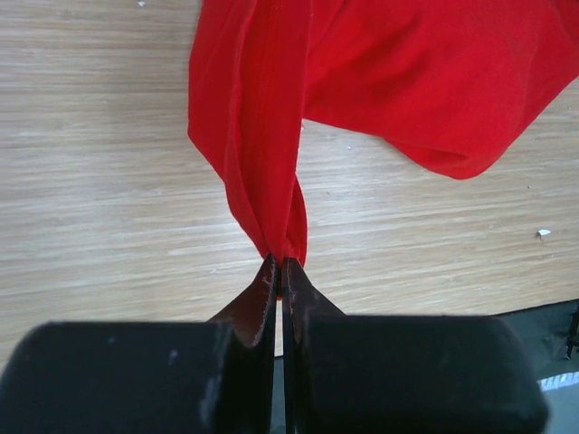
Which is farther out, the point at column 360, row 30 or the point at column 529, row 149? Tell me briefly. The point at column 529, row 149.
Let me check the distance from the point at column 23, row 236 to the point at column 317, row 267. I need it in cm. Tell me briefly. About 23 cm, straight-line.
Of the point at column 502, row 139 and the point at column 88, row 72, which sits deeper in the scene? Tell me briefly. The point at column 502, row 139 is further away.
How far away from the viewer does the point at column 534, row 227 sit in cm? Tell me briefly. Somewhere near 38 cm.
Depth estimate for the point at column 317, row 267, please. I need it in cm. Tell me briefly. Depth: 32 cm.
